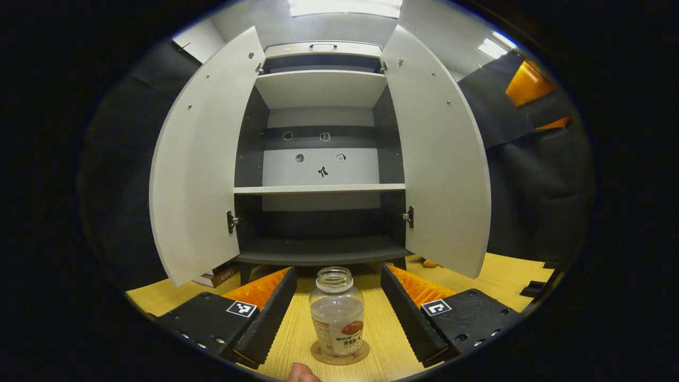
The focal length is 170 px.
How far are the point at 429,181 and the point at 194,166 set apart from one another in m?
0.454

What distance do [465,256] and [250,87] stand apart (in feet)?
2.342

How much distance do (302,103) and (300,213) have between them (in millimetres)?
526

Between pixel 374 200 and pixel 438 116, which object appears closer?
pixel 438 116

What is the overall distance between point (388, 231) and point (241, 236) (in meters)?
0.486

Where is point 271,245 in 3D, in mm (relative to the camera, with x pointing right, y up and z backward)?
(-223, -193, -508)

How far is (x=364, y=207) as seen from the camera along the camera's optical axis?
2.212ft

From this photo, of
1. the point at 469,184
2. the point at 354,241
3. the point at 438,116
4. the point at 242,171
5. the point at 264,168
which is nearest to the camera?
the point at 469,184

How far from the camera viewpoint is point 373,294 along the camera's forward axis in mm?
388

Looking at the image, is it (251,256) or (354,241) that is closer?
(251,256)

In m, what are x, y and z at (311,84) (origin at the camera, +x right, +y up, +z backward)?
(-0.097, 0.451, -0.487)

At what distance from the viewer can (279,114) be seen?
643 millimetres

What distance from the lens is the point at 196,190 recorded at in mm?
219

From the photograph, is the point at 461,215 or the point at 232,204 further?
the point at 232,204

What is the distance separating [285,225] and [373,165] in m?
0.453

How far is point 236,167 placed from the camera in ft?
1.267

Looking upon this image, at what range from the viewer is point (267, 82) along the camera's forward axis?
1.427 ft

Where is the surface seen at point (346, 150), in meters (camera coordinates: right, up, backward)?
(0.031, 0.203, -0.676)

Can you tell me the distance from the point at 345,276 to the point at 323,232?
1.645 ft

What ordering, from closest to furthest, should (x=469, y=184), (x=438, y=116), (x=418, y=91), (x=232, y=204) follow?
1. (x=469, y=184)
2. (x=438, y=116)
3. (x=418, y=91)
4. (x=232, y=204)

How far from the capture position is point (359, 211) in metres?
0.672

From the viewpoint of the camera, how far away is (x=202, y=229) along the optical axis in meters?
0.230

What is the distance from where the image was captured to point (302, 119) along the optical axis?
2.147 ft
